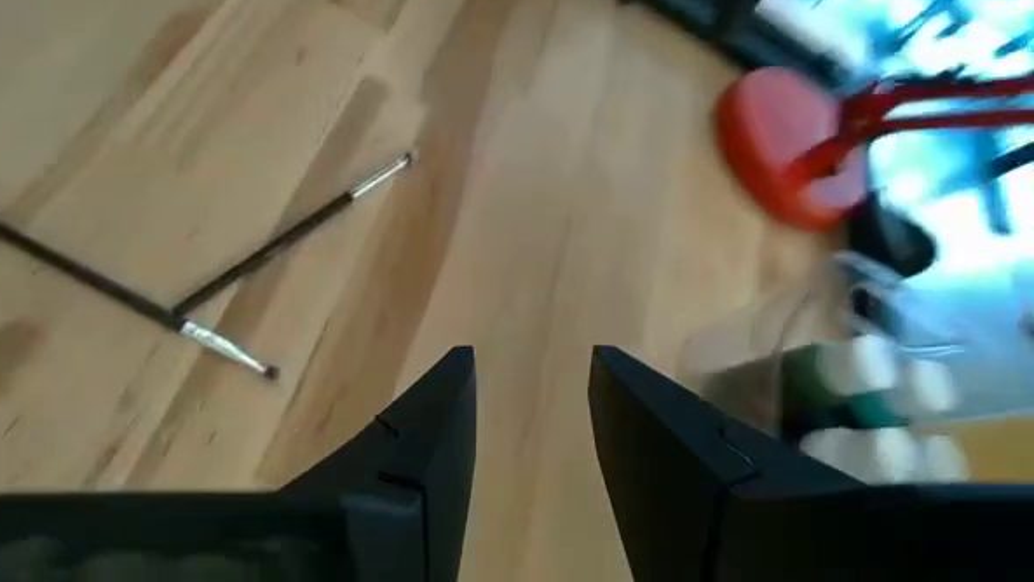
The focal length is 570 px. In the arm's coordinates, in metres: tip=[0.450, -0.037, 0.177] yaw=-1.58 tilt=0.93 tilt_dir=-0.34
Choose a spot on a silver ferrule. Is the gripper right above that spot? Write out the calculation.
Silver ferrule: pixel (403, 161)
Spot straight below the gripper: (353, 483)
Gap right in the picture ≈ 0.006 m
Gap up in the picture ≈ 0.177 m
Picture right, in the arm's axes = (cos(yaw), sin(yaw)) = (cos(-1.58), sin(-1.58)) = (-0.009, -1.000)
Picture up, in the arm's axes = (-sin(yaw), cos(yaw)) = (1.000, -0.009)
Move = gap right × picture right + gap up × picture up = 0.006 × (-0.009, -1.000) + 0.177 × (1.000, -0.009) = (0.177, -0.008) m
Target = tip + move = (0.450, -0.037) + (0.177, -0.008) = (0.627, -0.045) m
Length of the move = √(0.177² + (-0.008)²) = 0.177 m
Lined up (within 0.02 m)? 0.177 ≥ 0.02, so no
